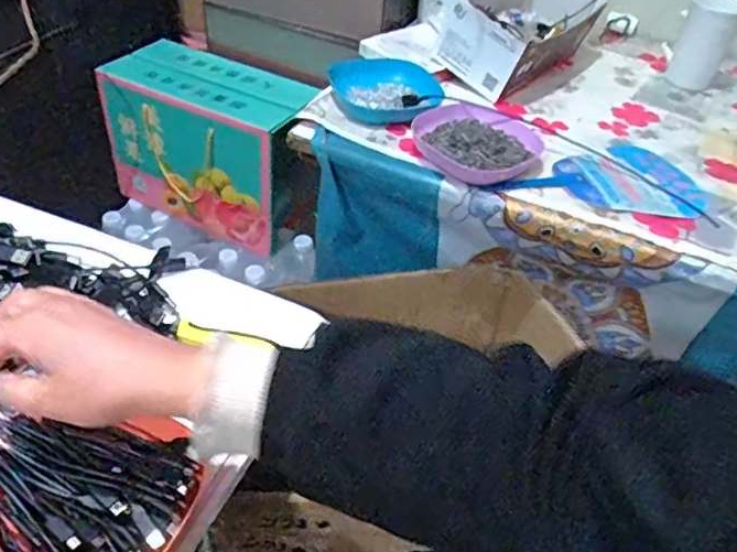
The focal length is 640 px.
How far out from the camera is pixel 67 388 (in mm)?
342

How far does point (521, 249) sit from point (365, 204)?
7.78 inches

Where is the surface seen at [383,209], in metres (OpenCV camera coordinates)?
(0.019, -0.082, 0.788)

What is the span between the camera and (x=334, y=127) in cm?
76.9

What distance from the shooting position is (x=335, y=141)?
751 millimetres

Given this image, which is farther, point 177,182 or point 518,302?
point 177,182

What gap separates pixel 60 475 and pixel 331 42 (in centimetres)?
75.2

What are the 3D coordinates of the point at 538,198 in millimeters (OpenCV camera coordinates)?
(189, -86, 713)

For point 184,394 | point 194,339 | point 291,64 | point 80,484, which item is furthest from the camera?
point 291,64

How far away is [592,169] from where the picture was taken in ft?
2.47

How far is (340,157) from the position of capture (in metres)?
0.75

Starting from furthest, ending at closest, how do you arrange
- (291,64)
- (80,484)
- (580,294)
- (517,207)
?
(291,64) → (580,294) → (517,207) → (80,484)

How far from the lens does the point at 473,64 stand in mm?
838

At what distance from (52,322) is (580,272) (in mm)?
584

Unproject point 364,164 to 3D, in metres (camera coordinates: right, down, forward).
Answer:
(-0.005, -0.130, 0.745)

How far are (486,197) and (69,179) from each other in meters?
0.71

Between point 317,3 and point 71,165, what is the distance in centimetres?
48.0

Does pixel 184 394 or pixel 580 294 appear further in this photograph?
pixel 580 294

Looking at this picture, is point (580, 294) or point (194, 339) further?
point (580, 294)

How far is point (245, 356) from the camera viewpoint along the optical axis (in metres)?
0.36

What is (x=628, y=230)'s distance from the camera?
68.5 centimetres

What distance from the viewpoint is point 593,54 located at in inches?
38.96
